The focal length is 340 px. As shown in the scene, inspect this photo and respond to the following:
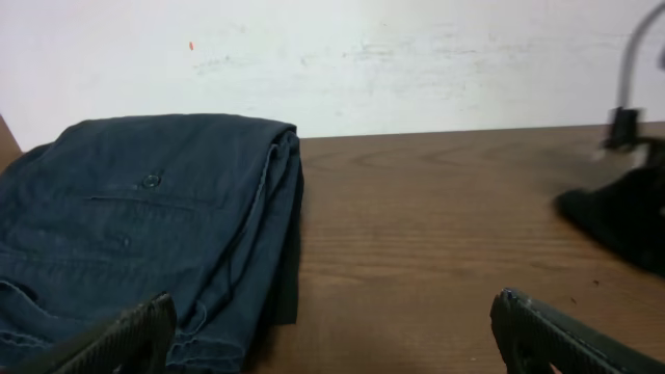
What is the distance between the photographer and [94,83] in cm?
55.6

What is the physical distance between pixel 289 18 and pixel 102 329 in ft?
1.761

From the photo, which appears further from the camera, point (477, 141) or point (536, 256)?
point (477, 141)

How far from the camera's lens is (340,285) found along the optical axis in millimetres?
316

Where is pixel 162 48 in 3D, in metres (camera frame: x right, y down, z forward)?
(-0.276, -0.221, 0.533)

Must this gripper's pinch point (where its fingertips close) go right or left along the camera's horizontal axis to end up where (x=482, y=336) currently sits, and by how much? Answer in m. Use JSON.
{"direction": "right", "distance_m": 0.117}

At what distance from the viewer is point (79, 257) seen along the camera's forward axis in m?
0.242

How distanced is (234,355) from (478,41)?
1.853 feet

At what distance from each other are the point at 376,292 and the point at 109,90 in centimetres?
55.4

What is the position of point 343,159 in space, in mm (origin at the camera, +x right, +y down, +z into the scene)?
(11, -44, 537)

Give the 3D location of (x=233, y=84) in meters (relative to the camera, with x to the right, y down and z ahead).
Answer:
(-0.173, -0.172, 0.567)

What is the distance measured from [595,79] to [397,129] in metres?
0.358

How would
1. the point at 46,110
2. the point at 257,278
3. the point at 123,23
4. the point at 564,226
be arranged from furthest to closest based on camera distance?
the point at 46,110 → the point at 123,23 → the point at 564,226 → the point at 257,278

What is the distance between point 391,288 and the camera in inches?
12.23

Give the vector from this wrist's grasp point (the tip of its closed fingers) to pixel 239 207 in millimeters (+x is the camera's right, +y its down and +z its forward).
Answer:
(-75, -18, 170)

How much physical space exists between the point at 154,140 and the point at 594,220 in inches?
18.01

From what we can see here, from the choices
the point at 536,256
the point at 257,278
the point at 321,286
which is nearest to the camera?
the point at 257,278

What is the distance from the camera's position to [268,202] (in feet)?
0.976

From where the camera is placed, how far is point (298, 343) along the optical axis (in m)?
0.265

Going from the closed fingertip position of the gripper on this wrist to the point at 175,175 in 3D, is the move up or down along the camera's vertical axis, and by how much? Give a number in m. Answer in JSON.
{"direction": "up", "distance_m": 0.044}

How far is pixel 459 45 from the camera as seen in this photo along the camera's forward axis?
550 mm

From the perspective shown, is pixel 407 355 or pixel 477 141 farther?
pixel 477 141

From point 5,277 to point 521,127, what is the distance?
0.720 metres

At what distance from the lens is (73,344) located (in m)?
0.062

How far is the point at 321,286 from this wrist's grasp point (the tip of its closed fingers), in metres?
0.229

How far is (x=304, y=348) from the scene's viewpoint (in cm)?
26.2
